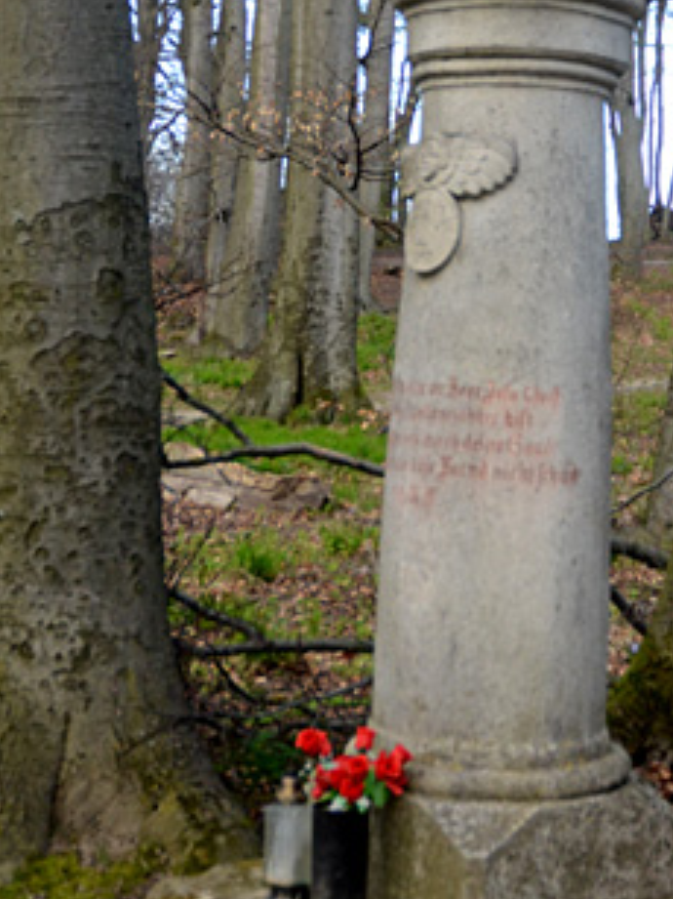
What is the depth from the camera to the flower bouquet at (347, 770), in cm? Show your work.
Opposite edges: (299, 776), (407, 776)
True size across the view ≈ 25.4 cm
Size in pixels = 407 − 299 = 108 px
Focal length ≈ 1620 px
Distance = focal length × true size ÷ size in pixels = 1620 × 25.4 ÷ 108 = 381.0 cm
